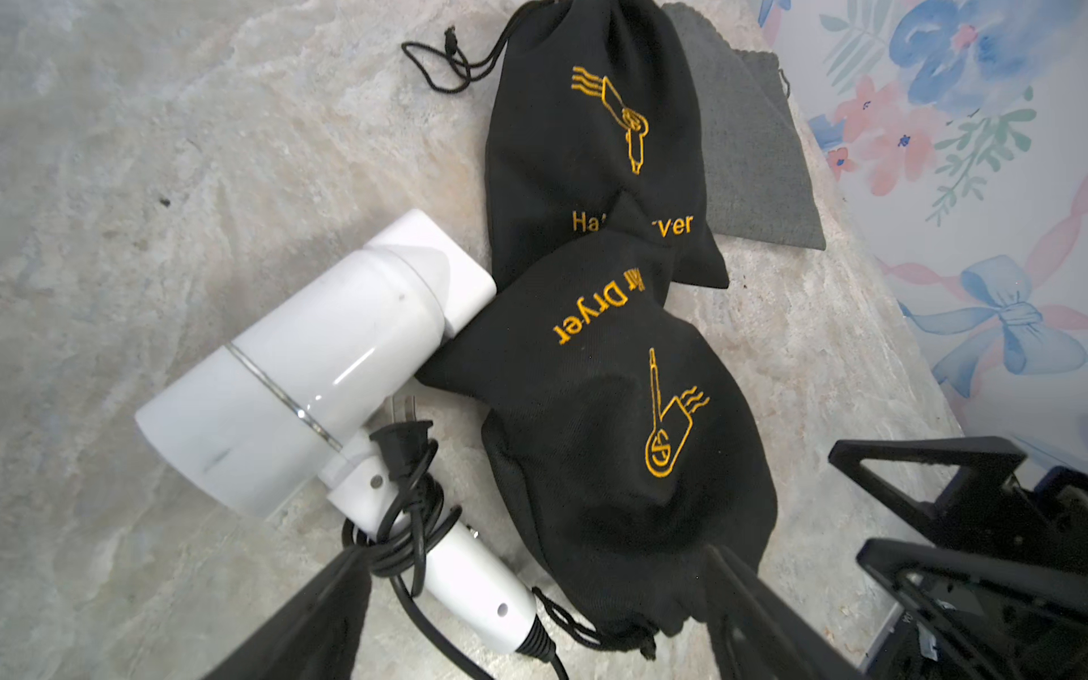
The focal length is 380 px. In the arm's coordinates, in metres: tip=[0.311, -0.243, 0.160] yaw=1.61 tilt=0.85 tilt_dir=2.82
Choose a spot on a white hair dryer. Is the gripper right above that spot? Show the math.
White hair dryer: pixel (306, 365)
Going straight down, the gripper lands at: (455, 520)
Offset right in the picture ≈ -0.072 m
Offset up in the picture ≈ 0.061 m
Picture right, in the arm's axes = (cos(yaw), sin(yaw)) = (cos(1.61), sin(1.61)) = (-0.039, 0.999)
Picture up, in the arm's axes = (-sin(yaw), cos(yaw)) = (-0.999, -0.039)
Move = offset right × picture right + offset up × picture up = -0.072 × (-0.039, 0.999) + 0.061 × (-0.999, -0.039) = (-0.058, -0.074) m
Target = tip + move = (0.311, -0.243) + (-0.058, -0.074) = (0.253, -0.317) m
Length of the move = √((-0.058)² + (-0.074)²) = 0.094 m
Lined up (within 0.02 m)? 0.094 ≥ 0.02, so no
